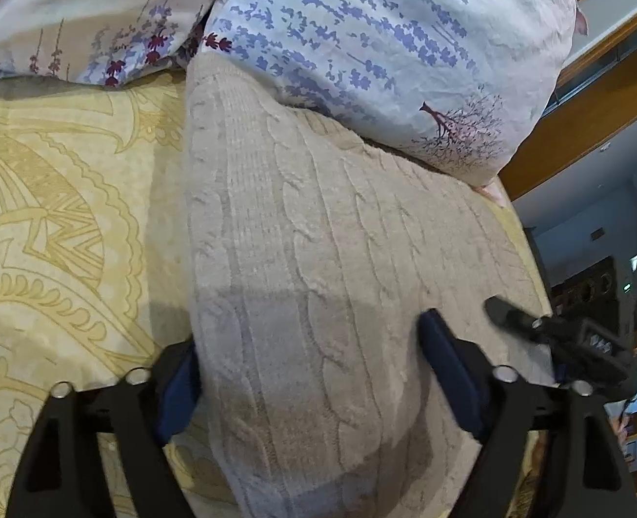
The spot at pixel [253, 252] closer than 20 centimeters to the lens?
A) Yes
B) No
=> A
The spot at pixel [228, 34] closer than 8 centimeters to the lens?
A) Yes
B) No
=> B
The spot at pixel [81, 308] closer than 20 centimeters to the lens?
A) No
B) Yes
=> B
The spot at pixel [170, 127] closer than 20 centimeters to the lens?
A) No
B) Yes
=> B
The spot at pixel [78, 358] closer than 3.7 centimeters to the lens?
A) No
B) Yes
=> A
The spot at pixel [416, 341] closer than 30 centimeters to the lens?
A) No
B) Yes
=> B
